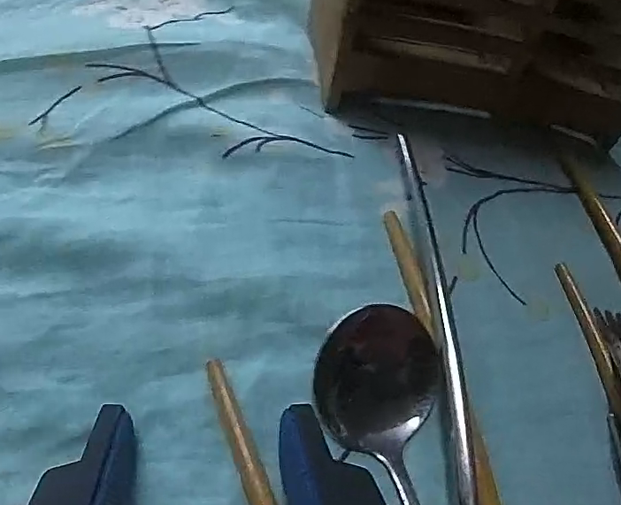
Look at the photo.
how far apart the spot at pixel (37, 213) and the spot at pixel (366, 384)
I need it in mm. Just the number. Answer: 110
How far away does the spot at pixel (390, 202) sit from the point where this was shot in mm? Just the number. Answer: 186
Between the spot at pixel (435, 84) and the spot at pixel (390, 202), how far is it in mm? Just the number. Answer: 58
